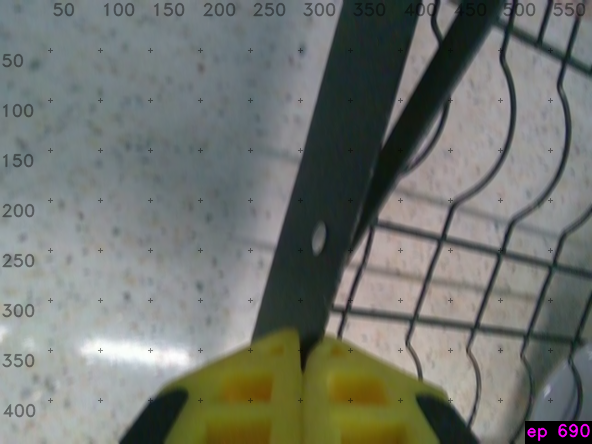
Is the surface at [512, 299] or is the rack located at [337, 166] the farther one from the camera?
The farther one is the surface at [512, 299].

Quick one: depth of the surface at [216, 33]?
Roughly 13cm.

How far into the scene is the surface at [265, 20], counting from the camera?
Looks like 14cm.

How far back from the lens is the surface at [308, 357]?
The surface at [308, 357] sits about 8cm away.

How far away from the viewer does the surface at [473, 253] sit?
19cm or so.

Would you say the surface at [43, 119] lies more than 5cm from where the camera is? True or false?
True

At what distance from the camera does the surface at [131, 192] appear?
13cm, roughly.

